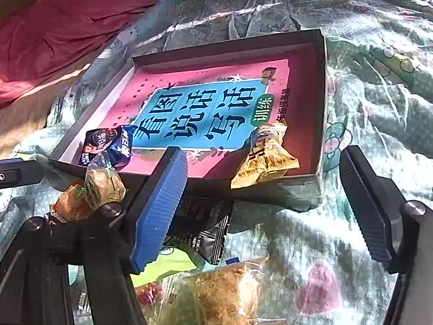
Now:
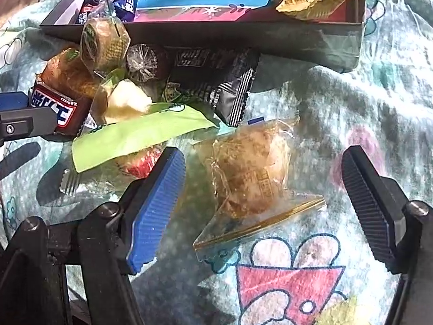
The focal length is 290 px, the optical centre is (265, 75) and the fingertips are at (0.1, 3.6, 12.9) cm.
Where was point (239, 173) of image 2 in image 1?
[214, 307]
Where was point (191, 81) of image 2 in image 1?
[177, 229]
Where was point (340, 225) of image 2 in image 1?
out of view
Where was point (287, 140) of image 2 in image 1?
[256, 277]
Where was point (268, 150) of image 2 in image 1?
[237, 289]
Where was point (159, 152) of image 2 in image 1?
[155, 287]
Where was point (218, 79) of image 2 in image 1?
[198, 228]
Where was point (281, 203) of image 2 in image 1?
out of view
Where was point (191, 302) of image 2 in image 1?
out of view
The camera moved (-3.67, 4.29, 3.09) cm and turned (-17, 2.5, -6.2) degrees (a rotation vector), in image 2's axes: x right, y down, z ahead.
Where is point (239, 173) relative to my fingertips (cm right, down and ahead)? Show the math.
In image 1: (214, 307)
Lens distortion: too large to triangulate
Depth by eye ≈ 13.1 cm
Right of the camera ≈ -1.2 cm
Down from the camera ≈ 4.6 cm
Offset = (right, down, depth) - fingertips = (-1.2, 4.6, 13.1) - (0.1, 3.6, 12.9) = (-1.3, 1.0, 0.2) cm
Would the fingertips close on that exact spot? maybe
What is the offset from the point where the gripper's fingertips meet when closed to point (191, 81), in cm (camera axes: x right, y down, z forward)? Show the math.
In image 1: (177, 229)
Lens distortion: too large to triangulate
Depth by eye ≈ 17.6 cm
Right of the camera = (x - centre x) × depth / focal length = (191 - 265) × 17.6 / 290 = -4.5 cm
Down from the camera = (y - centre y) × depth / focal length = (81 - 75) × 17.6 / 290 = 0.4 cm
Offset = (right, down, depth) - fingertips = (-4.5, 0.4, 17.6) - (0.1, 3.6, 12.9) = (-4.6, -3.2, 4.7) cm
Would the fingertips close on that exact spot? no
